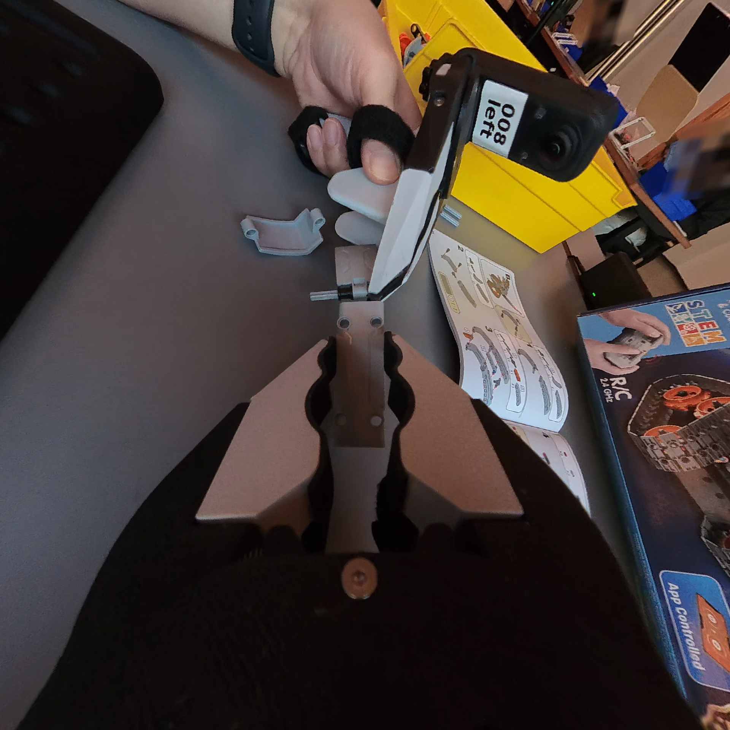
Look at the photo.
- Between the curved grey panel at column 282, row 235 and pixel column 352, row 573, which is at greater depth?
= curved grey panel at column 282, row 235
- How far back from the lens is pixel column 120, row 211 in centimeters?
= 14.3
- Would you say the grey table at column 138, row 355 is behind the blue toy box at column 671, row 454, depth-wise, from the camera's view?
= no
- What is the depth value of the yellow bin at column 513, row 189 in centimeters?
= 32.9
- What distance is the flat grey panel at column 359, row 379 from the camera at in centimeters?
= 14.3
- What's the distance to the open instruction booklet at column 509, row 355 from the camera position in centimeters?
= 23.9
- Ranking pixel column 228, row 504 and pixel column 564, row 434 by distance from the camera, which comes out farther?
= pixel column 564, row 434
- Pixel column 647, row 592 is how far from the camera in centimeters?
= 20.8
